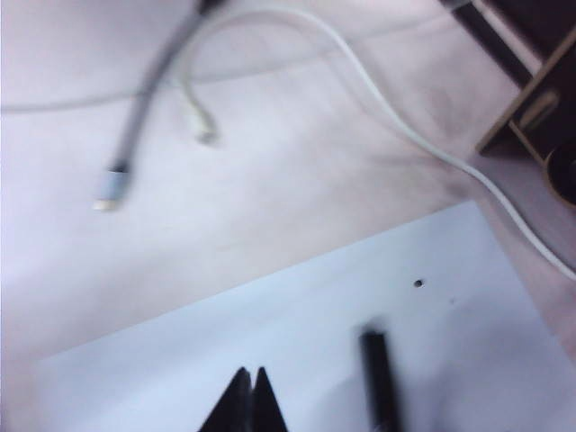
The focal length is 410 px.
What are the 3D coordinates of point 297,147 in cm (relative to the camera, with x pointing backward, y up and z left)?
(-29.3, 4.8, -0.3)

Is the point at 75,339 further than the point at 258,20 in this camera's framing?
No

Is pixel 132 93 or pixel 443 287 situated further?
pixel 132 93

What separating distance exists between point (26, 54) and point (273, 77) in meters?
0.20

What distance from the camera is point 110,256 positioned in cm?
27.0

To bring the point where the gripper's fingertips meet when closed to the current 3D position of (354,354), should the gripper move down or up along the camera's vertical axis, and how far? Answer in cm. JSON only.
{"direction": "down", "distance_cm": 4.7}

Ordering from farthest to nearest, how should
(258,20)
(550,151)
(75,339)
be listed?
(258,20), (75,339), (550,151)

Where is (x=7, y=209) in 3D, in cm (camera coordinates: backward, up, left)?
(-28.1, 0.4, 19.6)

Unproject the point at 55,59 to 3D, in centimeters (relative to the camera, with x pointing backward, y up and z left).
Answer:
(-31.9, 12.0, 18.5)

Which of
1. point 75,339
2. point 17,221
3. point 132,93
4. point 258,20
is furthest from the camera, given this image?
point 258,20

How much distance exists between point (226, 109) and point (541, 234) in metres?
0.23

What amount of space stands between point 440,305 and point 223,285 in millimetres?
137

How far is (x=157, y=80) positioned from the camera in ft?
1.02

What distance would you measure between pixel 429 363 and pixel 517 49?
0.798 feet

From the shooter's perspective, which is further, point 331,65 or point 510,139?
point 331,65

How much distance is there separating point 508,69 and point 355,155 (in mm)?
137

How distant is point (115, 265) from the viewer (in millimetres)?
268

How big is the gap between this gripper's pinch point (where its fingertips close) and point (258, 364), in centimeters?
16.1

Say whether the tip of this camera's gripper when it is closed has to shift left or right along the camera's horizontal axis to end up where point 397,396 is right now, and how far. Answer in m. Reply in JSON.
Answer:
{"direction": "right", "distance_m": 0.067}

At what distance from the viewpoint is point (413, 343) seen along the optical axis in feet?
0.82

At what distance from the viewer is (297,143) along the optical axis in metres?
0.29

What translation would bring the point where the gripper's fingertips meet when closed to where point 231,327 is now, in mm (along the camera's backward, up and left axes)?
(-159, -33, 29)

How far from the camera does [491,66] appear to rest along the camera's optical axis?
0.31 metres

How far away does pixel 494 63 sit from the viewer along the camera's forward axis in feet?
1.03

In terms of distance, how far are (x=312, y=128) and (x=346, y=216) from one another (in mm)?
71

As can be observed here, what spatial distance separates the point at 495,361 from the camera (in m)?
0.25

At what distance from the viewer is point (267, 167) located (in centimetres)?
28.8
